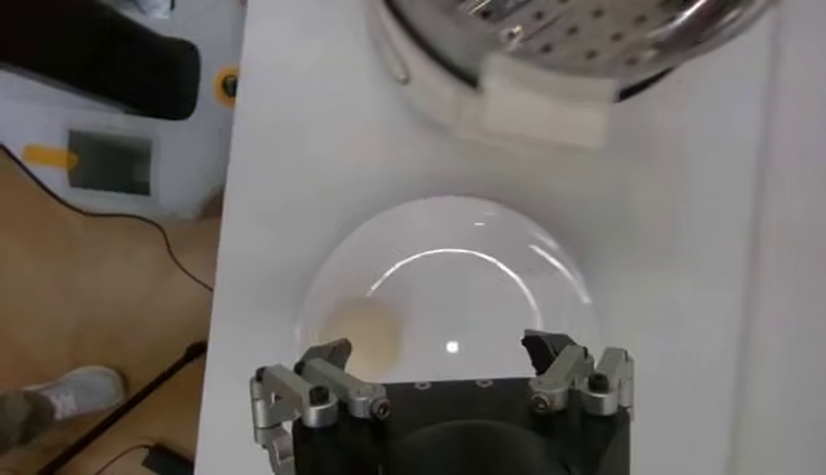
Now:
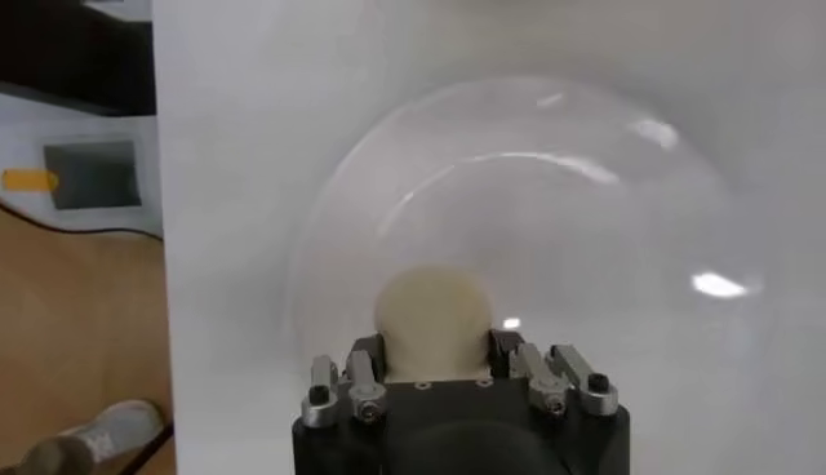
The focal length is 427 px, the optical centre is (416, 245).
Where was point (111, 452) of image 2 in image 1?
[73, 412]
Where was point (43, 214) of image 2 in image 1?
[59, 189]
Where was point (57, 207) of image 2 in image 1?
[71, 184]
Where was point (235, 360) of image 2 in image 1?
[254, 357]
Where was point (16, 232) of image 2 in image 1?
[12, 194]
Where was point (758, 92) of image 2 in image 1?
[629, 231]
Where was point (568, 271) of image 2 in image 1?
[488, 330]
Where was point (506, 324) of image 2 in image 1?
[442, 359]
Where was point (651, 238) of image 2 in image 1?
[545, 317]
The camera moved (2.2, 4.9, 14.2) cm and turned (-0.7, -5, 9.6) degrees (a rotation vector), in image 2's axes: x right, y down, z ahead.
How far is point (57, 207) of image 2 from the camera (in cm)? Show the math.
In image 1: (71, 184)
Lens distortion: small
Corrected for the turn = (71, 184) rotated by (0.7, 5, -9.6) degrees = (123, 235)
Shift in x = 123 - 57 = 66 px
Pixels from centre = 123 - 416 = -293 px
Depth = (focal length · move right - pixels from centre · move ahead) / shift = (427 · 2.2 - (-293) · 14.2) / 66 = (939.4 - (-4160.6)) / 66 = 5100 / 66 = 77.3 cm
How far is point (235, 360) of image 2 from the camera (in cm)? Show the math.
In image 1: (254, 357)
Lens distortion: small
Corrected for the turn = (254, 357) rotated by (0.7, 5, -9.6) degrees = (315, 370)
Shift in x = 315 - 235 = 80 px
Pixels from centre = 315 - 416 = -101 px
Depth = (focal length · move right - pixels from centre · move ahead) / shift = (427 · 2.2 - (-101) · 14.2) / 80 = (939.4 - (-1434.2)) / 80 = 2373.6 / 80 = 29.7 cm
